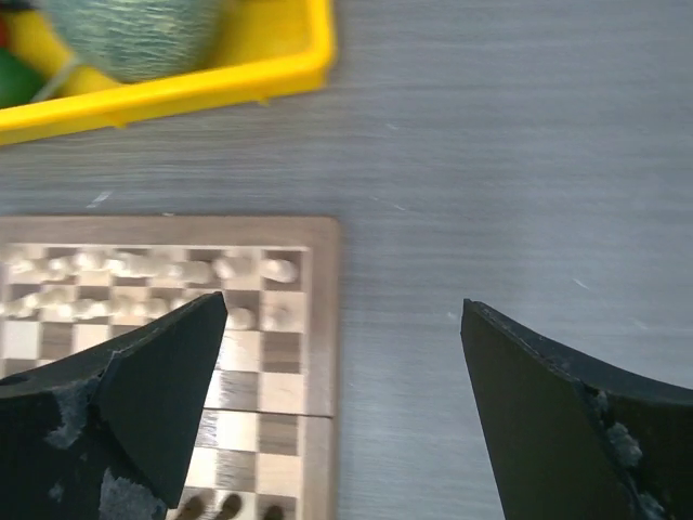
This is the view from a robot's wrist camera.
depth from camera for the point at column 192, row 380 0.123 m.
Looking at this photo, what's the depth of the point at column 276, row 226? 0.313 m.
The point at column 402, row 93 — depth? 0.332 m.
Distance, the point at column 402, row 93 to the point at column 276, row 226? 0.144 m.
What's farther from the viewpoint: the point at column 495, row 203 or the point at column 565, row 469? The point at column 495, row 203.
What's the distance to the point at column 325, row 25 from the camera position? 0.276 m.
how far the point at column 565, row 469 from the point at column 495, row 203 0.262 m.
